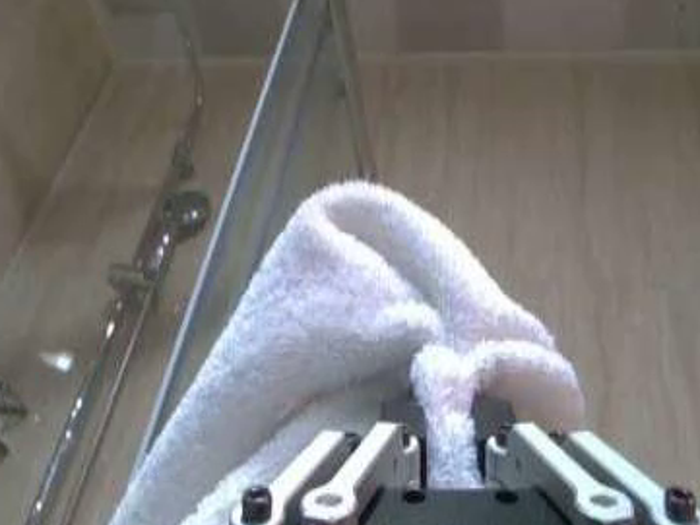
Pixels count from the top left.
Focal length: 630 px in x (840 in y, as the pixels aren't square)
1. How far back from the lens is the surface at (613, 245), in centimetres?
132.2
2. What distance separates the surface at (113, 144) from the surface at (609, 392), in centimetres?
136.0
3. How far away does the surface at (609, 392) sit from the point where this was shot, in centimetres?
117.3
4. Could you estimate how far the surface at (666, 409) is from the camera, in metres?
1.135
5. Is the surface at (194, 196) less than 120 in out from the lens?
Yep.
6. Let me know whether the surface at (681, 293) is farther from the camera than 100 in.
Nope.
